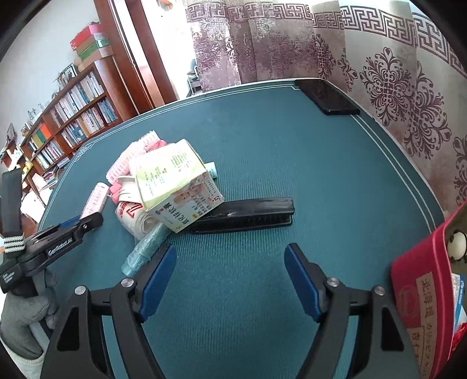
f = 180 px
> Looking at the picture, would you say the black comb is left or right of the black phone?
left
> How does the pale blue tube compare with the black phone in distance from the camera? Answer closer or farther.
closer
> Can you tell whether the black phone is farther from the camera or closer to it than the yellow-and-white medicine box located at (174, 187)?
farther
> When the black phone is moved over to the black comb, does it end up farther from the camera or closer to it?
closer
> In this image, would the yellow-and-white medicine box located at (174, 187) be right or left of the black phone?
left
